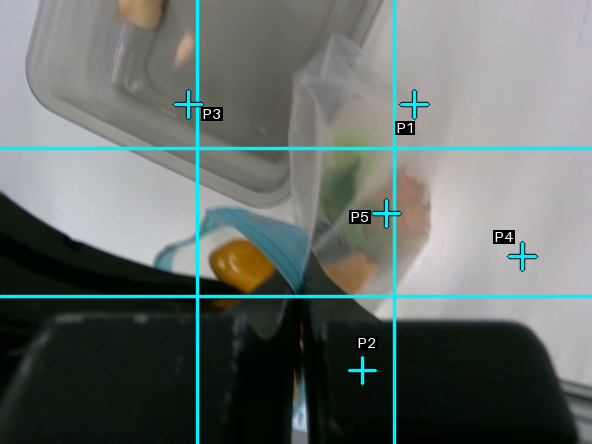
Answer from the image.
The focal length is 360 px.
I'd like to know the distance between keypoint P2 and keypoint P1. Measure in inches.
17.3 inches

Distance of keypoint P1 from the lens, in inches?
16.8 inches

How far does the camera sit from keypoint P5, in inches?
16.9 inches

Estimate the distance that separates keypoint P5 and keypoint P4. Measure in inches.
6.8 inches

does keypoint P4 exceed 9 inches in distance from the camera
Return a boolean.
true

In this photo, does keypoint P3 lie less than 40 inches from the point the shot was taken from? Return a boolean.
true

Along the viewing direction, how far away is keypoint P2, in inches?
1.3 inches

